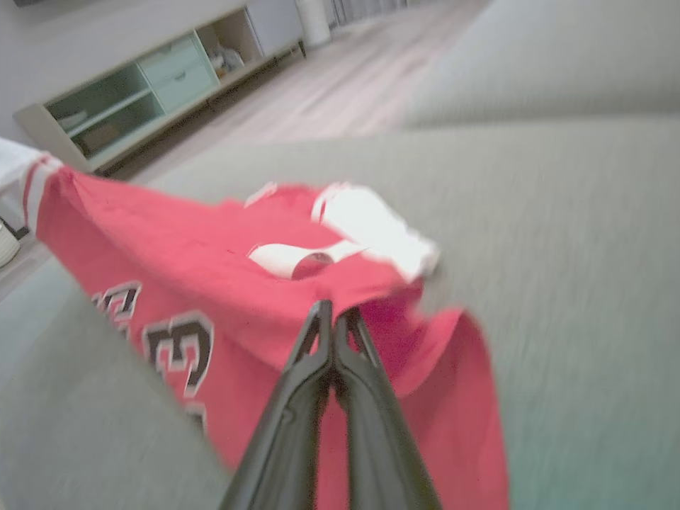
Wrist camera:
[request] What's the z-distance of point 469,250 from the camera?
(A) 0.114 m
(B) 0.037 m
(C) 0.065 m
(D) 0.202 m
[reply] (D)
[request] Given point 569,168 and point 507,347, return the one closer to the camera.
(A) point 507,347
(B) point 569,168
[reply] (A)
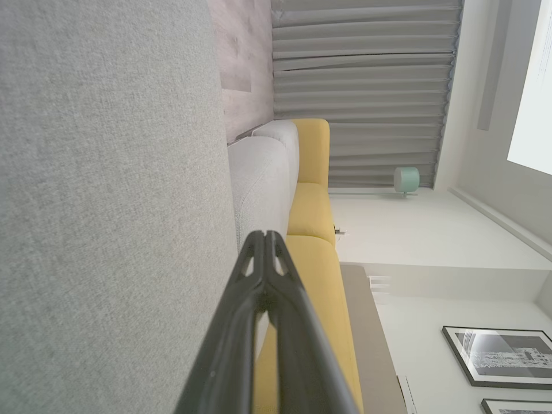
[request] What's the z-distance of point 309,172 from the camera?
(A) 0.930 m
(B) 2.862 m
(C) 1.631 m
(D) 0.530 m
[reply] (B)
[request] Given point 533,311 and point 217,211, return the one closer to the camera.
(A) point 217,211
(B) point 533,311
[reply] (A)
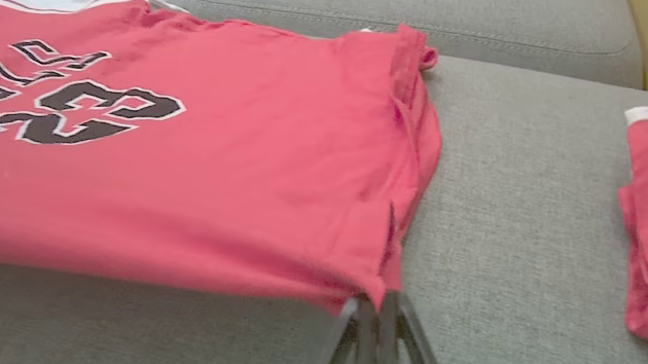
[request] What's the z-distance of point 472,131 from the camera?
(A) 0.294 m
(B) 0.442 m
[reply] (A)
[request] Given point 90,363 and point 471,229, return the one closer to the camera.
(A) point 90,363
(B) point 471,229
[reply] (A)
